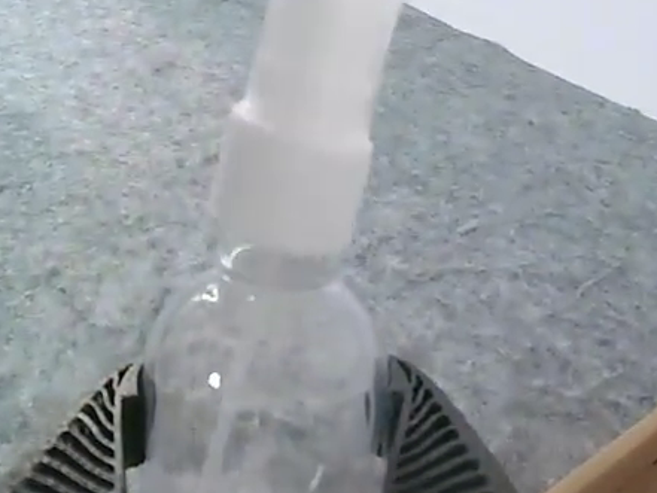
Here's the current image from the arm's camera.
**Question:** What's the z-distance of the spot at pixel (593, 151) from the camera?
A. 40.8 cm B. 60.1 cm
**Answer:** A.

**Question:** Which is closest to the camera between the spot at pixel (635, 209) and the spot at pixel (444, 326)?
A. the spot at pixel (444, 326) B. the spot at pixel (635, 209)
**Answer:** A.

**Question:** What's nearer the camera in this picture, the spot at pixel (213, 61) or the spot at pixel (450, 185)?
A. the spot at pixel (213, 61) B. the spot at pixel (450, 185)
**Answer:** B.

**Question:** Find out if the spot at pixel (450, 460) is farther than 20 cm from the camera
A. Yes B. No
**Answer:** B.

